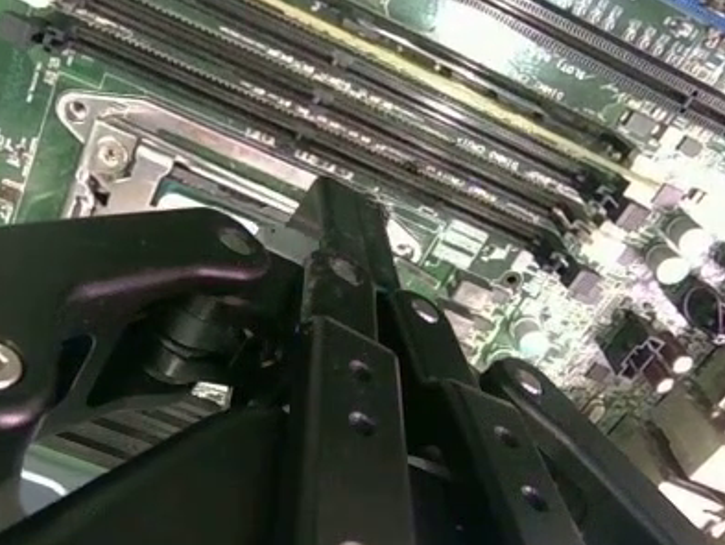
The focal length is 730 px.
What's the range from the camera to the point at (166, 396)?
10.8 centimeters

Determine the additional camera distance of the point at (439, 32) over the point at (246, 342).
6.5 centimeters

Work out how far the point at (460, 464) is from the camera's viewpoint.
9.4 centimeters

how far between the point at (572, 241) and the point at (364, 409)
12.2 centimeters

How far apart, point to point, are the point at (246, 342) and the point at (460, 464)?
3.8 centimeters

